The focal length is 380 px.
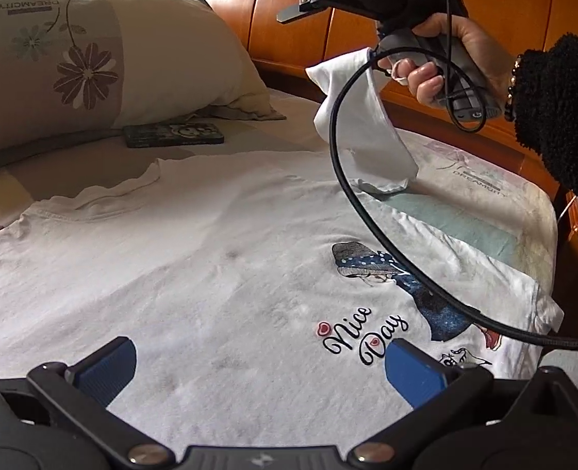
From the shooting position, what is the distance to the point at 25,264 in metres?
0.289

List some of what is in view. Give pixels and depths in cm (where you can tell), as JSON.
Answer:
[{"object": "floral pillow", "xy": [60, 62], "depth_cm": 45.6}, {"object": "white T-shirt", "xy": [172, 264], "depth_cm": 32.0}, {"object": "black cable", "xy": [363, 213]}, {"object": "dark phone", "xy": [172, 134], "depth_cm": 58.4}]

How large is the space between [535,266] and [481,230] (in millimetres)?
89

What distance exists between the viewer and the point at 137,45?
547 millimetres

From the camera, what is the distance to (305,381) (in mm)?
243

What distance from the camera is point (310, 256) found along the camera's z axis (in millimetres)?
364

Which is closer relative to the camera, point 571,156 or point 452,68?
point 571,156

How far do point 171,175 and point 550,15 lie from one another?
82.9 centimetres

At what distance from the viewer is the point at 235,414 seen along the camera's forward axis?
214 millimetres

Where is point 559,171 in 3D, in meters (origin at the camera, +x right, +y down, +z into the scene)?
(0.216, -0.052, 0.247)

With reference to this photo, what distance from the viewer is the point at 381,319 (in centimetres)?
30.5

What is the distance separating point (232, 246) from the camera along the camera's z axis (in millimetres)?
356

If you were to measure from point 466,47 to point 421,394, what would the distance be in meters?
0.294

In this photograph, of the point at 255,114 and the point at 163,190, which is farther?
the point at 255,114

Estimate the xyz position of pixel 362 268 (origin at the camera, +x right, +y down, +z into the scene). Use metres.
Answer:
(0.072, 0.032, 0.369)

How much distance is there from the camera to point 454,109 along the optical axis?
0.286m

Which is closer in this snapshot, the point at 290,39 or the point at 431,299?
the point at 431,299

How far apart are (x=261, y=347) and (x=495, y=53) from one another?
1.002ft
